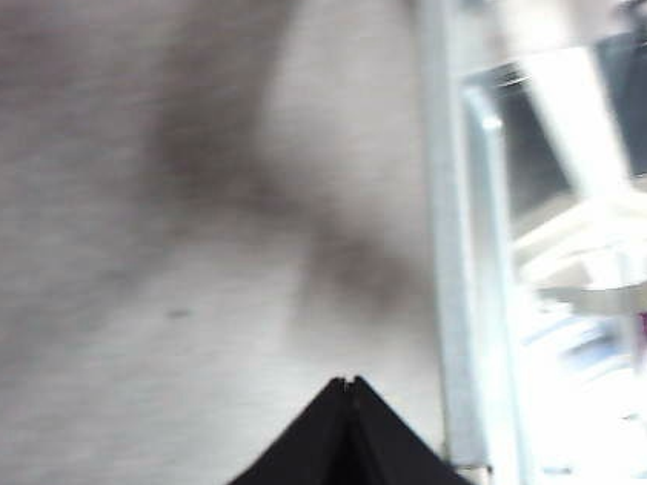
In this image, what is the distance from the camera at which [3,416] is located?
144 millimetres

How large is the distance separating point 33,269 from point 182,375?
5.5cm

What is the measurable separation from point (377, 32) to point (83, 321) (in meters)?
0.13

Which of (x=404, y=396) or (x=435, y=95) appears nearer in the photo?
(x=435, y=95)

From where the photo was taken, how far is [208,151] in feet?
0.58

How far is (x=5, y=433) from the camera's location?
0.475 ft

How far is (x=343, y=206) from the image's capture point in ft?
0.76

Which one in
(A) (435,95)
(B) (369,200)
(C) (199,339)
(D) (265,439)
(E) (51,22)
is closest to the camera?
(E) (51,22)

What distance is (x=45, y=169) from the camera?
0.465ft

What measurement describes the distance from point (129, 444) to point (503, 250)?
14.9 cm

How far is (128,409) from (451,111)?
10.4 centimetres

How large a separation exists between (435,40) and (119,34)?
6.9 cm

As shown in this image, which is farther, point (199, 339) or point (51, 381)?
point (199, 339)

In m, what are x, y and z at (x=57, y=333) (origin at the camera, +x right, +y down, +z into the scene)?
(-0.057, 0.020, 0.151)

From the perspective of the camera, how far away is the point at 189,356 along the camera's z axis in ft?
0.61

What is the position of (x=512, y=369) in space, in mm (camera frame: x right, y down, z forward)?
(67, 45, 246)

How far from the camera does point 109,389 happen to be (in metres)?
0.17

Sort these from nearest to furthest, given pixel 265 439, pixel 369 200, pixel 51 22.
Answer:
pixel 51 22
pixel 265 439
pixel 369 200

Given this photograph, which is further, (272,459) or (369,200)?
(369,200)

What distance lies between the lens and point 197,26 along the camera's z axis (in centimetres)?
16.7

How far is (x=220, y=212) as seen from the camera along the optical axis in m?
0.18

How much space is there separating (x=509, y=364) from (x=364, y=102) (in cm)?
10.5

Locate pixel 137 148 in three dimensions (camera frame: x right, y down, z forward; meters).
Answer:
(-0.042, -0.021, 0.159)
